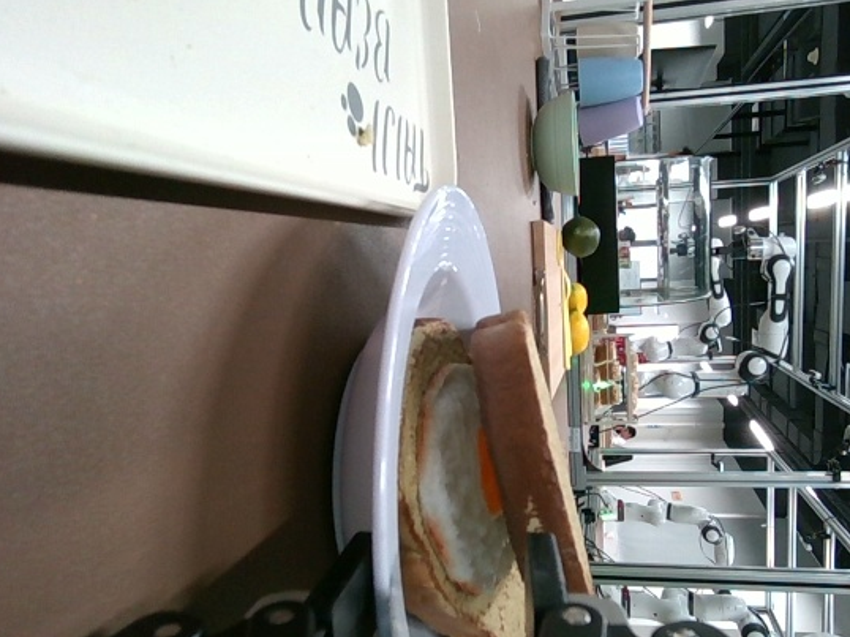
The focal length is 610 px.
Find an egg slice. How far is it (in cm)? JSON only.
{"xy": [460, 498], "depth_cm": 23.0}
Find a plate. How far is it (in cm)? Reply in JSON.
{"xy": [446, 280], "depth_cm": 25.8}
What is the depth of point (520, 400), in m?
0.214
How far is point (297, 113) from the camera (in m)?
0.180
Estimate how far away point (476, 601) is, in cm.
23.9
